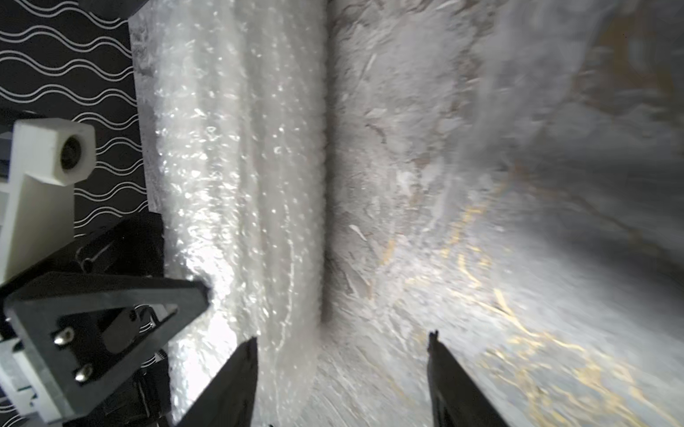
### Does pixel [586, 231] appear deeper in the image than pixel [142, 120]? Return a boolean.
false

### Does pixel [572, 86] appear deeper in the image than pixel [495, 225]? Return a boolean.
false

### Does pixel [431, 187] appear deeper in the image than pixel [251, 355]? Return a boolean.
true

